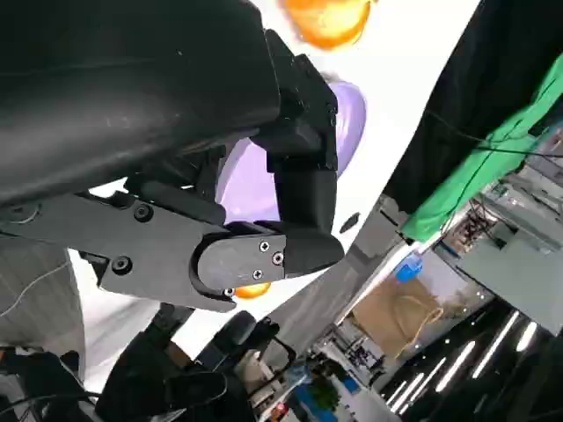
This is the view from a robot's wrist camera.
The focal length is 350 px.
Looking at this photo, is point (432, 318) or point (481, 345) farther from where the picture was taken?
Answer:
Point (481, 345).
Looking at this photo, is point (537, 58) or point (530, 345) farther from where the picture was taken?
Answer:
Point (530, 345).
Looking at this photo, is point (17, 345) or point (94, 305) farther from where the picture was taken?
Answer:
Point (17, 345).
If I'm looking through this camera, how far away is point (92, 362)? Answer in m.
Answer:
0.37 m.
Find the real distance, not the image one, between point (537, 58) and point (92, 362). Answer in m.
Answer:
0.82 m.
